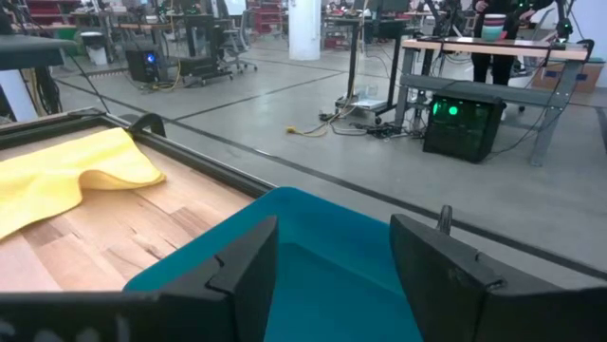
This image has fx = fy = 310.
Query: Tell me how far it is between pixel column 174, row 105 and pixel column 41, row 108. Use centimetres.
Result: 140.8 centimetres
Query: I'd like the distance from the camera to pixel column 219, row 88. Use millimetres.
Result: 3538 millimetres
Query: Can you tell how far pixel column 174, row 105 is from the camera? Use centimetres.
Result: 293.1 centimetres
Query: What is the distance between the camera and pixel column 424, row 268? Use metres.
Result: 0.082 metres
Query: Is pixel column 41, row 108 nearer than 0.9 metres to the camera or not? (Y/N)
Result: N
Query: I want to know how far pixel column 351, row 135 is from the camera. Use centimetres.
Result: 241.5 centimetres
